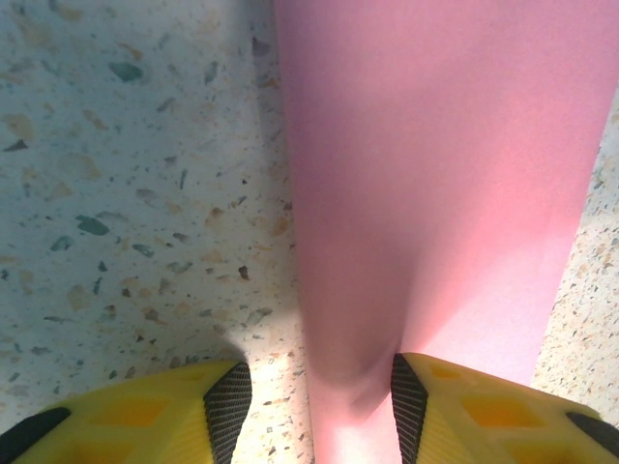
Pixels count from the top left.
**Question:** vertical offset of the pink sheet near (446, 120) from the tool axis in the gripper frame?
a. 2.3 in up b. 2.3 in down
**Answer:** a

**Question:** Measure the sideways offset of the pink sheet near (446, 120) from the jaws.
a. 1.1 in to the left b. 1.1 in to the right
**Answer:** b

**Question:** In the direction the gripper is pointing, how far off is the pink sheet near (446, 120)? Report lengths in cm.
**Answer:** 1.3 cm

